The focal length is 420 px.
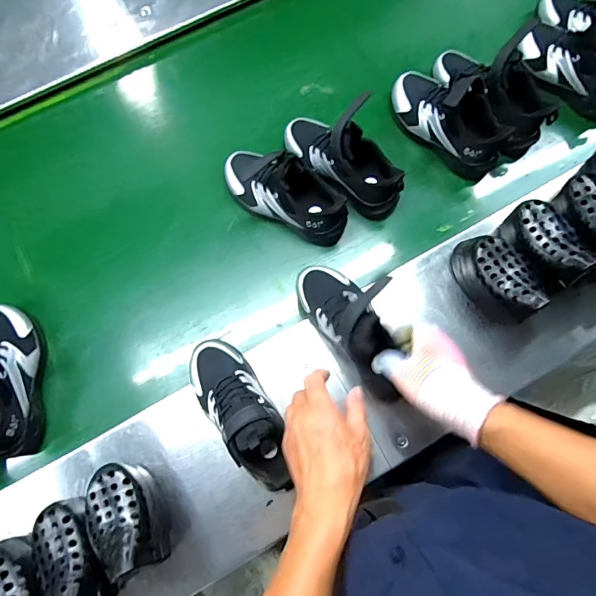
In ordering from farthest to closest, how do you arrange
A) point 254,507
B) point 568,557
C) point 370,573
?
point 254,507 → point 370,573 → point 568,557

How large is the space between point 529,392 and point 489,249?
50.3 cm

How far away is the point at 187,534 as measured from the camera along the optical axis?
0.558 meters

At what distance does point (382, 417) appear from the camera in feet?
1.881

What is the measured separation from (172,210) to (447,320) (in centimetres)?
50.9

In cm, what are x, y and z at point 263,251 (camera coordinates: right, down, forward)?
(-5.6, -7.7, 68.5)

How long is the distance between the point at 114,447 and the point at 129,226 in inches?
14.79

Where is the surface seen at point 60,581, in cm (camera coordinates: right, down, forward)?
(-26.5, 31.7, 46.6)

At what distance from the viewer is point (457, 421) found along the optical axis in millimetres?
410

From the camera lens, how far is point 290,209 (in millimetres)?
616

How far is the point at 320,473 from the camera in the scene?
0.389 meters

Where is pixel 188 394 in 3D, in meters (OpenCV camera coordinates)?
(-0.154, 0.136, 0.586)

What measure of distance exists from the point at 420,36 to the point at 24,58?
0.710 m

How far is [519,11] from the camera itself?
77.3cm

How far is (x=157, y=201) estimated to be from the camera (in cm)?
75.5

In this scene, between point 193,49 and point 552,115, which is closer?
point 552,115

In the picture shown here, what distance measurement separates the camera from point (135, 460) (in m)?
0.568

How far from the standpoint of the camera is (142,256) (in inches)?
29.22

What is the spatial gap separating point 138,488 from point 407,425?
35.2 cm

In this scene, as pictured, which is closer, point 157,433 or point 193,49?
point 157,433

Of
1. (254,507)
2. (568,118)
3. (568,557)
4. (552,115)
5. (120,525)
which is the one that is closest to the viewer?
(568,557)

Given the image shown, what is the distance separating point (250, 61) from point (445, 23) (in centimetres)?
36.6
